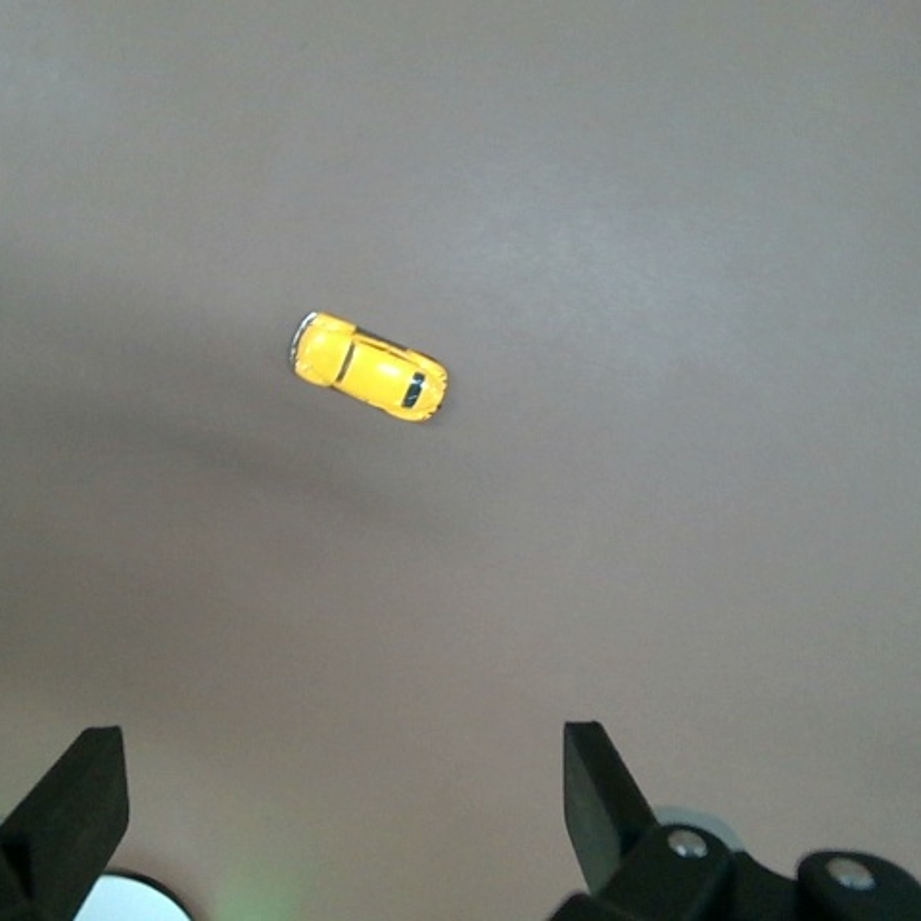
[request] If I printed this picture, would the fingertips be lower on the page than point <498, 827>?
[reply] No
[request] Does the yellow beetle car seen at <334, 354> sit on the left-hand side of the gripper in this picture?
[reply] Yes
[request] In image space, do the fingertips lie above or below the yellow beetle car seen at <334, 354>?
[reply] Below
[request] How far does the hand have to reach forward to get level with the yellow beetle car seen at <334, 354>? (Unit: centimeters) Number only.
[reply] 34.2
